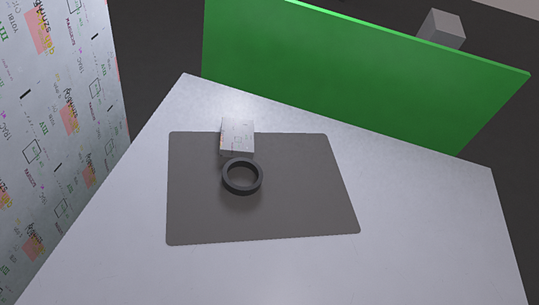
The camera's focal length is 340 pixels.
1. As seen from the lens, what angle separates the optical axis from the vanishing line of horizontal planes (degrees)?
48
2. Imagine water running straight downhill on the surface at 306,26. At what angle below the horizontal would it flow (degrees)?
90
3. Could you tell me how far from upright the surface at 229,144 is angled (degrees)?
90
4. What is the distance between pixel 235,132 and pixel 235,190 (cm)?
17
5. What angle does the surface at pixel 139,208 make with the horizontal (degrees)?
0
